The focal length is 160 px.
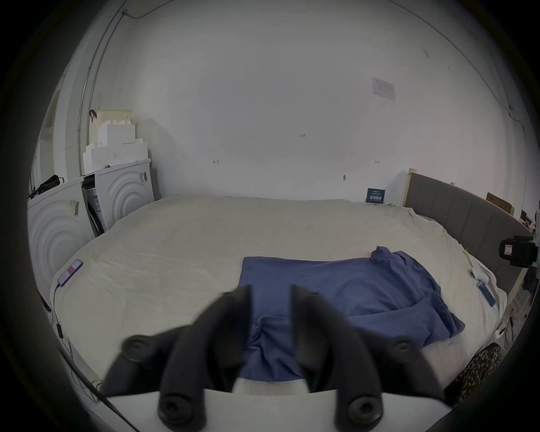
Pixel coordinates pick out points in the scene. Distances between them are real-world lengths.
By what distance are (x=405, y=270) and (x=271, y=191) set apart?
99.7cm

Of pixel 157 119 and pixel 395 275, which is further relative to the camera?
pixel 157 119

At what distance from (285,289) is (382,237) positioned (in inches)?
21.28

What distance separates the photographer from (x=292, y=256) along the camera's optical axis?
0.51 metres

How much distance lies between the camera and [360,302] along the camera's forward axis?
315 millimetres

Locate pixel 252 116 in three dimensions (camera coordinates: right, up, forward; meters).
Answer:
(-0.130, 0.714, 0.996)

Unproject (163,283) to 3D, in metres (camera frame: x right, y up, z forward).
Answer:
(-0.305, -0.190, 0.361)

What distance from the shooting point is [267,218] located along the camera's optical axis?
79.0cm

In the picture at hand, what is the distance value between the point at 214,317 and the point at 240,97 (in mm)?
1282

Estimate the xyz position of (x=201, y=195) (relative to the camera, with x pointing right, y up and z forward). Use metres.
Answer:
(-0.534, 0.160, 1.149)

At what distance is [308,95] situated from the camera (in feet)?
2.95

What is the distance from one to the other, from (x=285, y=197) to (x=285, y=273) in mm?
836

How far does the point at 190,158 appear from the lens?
1142 mm

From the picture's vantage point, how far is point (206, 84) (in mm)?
896

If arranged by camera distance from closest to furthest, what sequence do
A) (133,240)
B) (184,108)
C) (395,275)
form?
(395,275)
(133,240)
(184,108)

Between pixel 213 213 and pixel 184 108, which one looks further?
pixel 184 108

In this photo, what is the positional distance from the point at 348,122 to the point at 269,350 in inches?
51.79

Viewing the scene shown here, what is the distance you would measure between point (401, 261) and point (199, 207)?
3.368 feet

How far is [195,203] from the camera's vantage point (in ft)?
3.19

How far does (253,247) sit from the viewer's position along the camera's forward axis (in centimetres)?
55.2

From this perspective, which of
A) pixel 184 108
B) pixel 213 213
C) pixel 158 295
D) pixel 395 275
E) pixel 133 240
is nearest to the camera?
pixel 158 295

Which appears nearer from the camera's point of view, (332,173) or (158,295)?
(158,295)

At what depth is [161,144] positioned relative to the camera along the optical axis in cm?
110.5
